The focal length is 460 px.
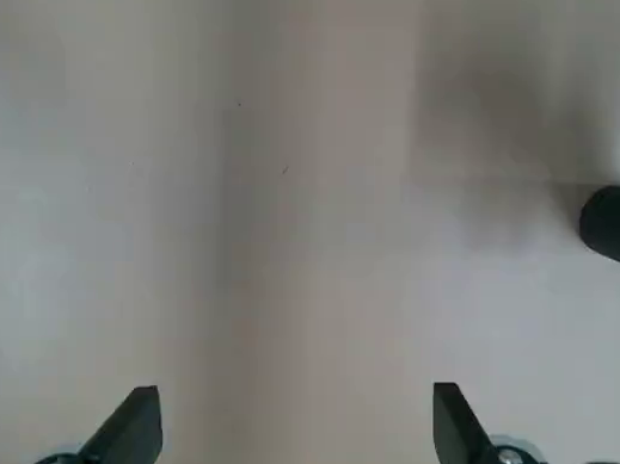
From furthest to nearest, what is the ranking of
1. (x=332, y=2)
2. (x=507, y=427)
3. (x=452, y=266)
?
(x=507, y=427)
(x=452, y=266)
(x=332, y=2)

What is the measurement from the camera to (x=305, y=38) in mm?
576

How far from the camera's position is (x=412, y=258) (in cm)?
62.9

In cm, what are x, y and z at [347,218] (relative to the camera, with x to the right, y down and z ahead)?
(5.0, -1.8, 61.9)

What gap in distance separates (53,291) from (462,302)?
0.561 m

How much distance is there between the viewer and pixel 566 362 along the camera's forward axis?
65.7 cm

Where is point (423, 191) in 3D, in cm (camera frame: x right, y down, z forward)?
(15.2, -5.4, 61.2)

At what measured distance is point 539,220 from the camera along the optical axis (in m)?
0.619

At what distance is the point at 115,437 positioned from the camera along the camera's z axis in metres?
0.123

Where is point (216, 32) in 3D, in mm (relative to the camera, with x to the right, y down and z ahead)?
(-116, -249, 575)

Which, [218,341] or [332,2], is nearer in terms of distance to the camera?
[332,2]

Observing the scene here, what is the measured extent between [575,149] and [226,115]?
18.23 inches

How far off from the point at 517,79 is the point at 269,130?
0.329 m

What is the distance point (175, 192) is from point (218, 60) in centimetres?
17.8

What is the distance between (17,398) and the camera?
0.666 metres

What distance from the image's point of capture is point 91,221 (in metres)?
0.618

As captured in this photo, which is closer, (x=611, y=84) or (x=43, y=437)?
(x=611, y=84)

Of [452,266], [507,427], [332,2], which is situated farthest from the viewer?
[507,427]

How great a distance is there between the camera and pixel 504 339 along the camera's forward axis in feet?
2.134

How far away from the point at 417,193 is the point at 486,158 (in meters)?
0.103

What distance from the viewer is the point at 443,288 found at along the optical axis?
0.636 metres

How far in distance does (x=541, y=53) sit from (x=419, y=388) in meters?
0.485
